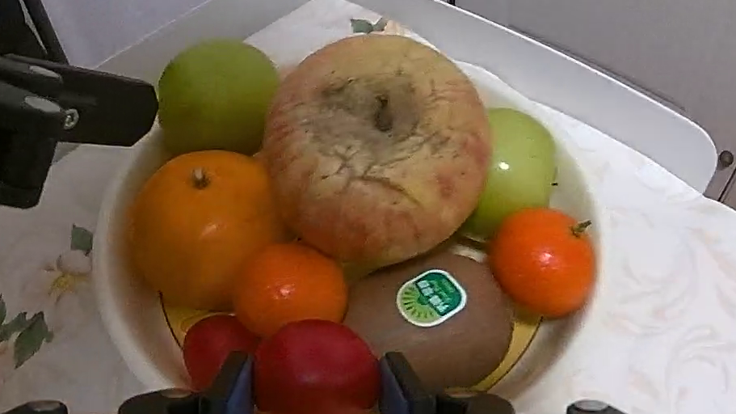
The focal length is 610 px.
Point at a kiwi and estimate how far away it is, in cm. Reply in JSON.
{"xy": [436, 308], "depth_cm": 18.4}
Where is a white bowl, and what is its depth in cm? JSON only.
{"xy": [132, 308], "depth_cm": 21.2}
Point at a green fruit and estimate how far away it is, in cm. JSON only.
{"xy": [216, 90], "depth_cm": 22.7}
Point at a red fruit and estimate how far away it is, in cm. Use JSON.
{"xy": [315, 370], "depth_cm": 12.9}
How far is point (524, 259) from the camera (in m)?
0.189
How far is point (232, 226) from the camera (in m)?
0.204
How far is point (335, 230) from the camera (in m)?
0.170
